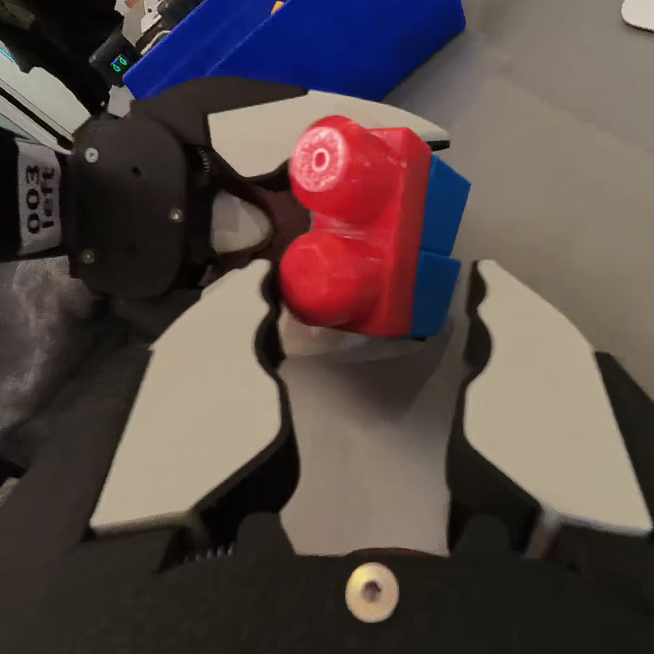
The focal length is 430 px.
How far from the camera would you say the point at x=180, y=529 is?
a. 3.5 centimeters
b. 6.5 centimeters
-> b
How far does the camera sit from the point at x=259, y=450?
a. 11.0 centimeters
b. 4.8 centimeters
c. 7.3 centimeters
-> c
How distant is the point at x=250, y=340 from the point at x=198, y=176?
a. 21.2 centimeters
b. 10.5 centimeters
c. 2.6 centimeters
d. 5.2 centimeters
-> b
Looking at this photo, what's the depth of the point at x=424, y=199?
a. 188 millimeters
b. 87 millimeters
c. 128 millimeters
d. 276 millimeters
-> c
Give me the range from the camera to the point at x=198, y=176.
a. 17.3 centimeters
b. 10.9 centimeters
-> a
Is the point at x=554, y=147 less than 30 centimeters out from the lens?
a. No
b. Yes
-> b
